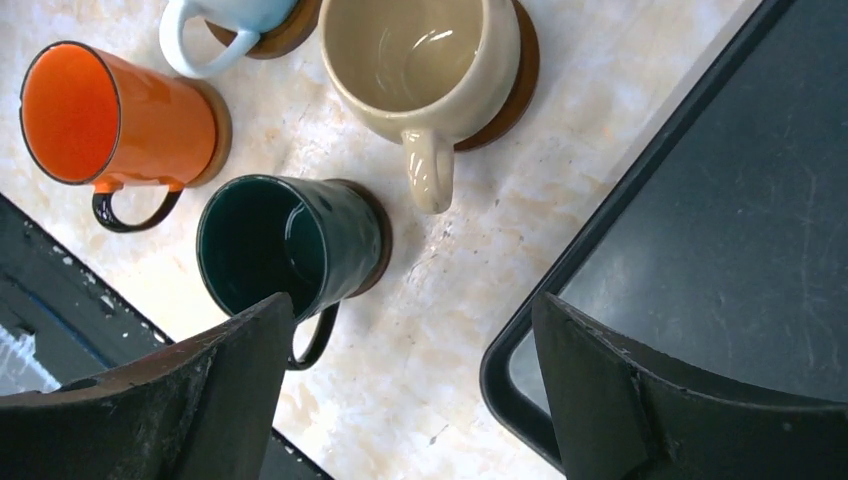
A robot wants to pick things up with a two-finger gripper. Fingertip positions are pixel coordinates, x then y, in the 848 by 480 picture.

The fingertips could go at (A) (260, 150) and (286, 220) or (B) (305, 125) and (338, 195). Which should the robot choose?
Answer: A

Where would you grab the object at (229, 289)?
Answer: [[258, 306], [280, 167]]

